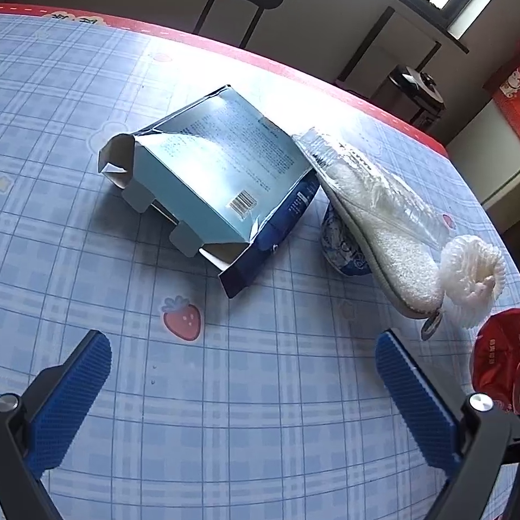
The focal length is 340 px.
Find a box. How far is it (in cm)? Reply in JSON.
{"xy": [234, 183], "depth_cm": 25.1}
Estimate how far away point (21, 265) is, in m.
0.175
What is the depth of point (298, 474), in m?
0.174
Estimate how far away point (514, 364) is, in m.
0.178
